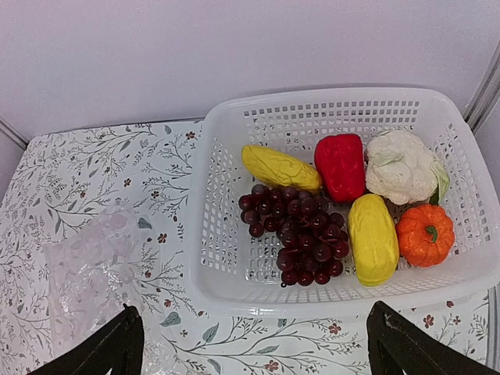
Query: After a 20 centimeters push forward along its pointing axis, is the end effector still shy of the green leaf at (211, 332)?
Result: No
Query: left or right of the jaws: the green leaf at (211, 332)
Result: left
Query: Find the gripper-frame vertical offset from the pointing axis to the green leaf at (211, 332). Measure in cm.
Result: down 21.8
